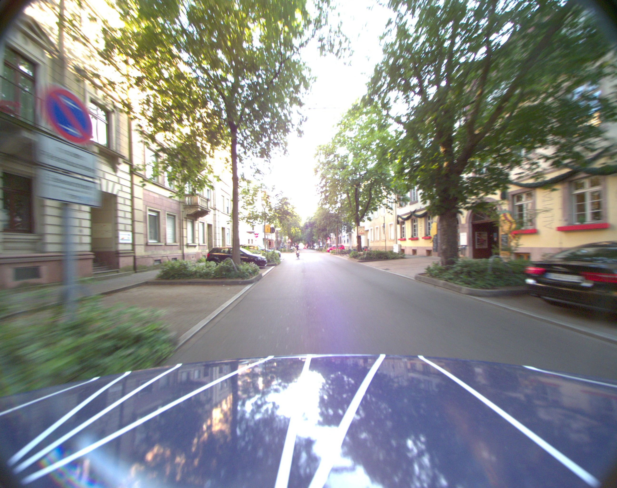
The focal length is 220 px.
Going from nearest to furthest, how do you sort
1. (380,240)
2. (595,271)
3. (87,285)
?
(595,271) < (87,285) < (380,240)

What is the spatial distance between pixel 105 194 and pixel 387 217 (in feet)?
87.3

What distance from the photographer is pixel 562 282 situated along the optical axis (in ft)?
13.4

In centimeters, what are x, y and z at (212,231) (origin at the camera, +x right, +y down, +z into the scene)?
(-943, -145, 2097)

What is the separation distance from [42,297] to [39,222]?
2.50m

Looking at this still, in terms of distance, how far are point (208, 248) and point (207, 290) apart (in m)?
14.1

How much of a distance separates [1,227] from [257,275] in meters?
7.98

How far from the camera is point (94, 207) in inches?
384

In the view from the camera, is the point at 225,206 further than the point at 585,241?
Yes

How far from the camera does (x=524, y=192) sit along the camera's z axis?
10866 millimetres

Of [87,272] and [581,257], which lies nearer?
[581,257]

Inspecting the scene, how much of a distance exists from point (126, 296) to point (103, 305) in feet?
3.12

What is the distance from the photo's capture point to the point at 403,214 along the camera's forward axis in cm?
2377

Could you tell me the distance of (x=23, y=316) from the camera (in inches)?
97.8

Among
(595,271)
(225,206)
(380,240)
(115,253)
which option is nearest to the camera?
(595,271)

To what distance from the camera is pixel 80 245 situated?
823 centimetres

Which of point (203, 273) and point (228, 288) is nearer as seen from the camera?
point (228, 288)

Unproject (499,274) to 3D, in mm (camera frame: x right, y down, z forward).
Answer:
(5502, 808, 6277)

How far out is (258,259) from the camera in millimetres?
14041

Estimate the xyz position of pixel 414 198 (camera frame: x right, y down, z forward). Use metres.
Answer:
(10.63, -4.87, 21.97)

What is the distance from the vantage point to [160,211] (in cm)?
1317

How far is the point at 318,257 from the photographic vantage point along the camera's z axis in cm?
2610

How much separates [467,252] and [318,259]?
12.8 m
